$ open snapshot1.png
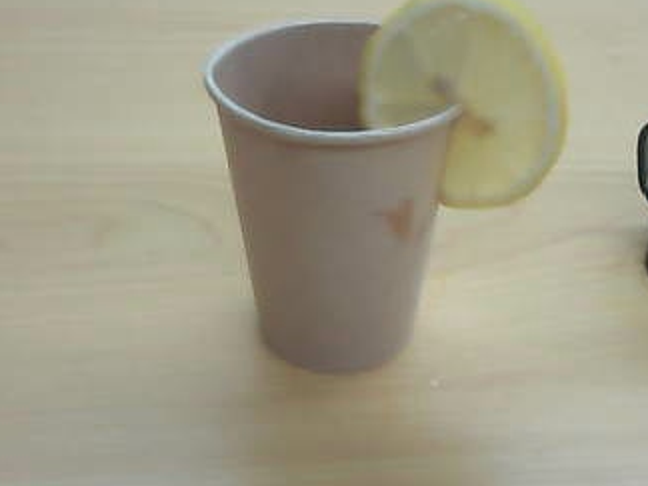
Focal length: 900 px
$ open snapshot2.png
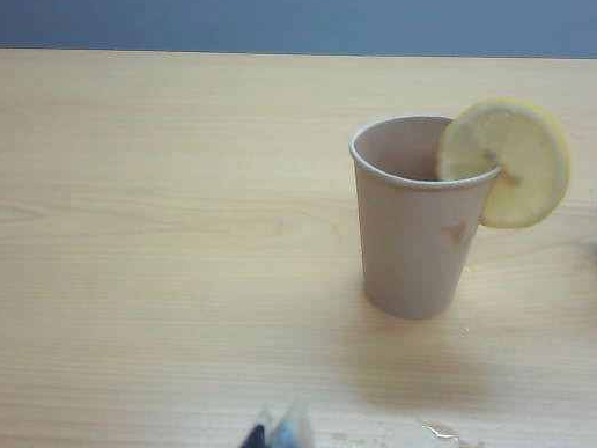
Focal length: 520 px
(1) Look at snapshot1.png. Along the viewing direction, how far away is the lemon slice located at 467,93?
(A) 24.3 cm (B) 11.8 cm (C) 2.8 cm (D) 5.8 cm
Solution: A
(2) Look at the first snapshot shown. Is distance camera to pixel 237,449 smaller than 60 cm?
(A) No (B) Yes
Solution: B
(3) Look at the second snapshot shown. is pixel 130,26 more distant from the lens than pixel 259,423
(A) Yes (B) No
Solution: A
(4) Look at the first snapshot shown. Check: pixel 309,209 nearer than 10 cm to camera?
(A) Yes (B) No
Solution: B
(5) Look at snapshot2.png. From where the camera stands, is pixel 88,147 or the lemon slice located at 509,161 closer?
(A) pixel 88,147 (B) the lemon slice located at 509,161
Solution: B
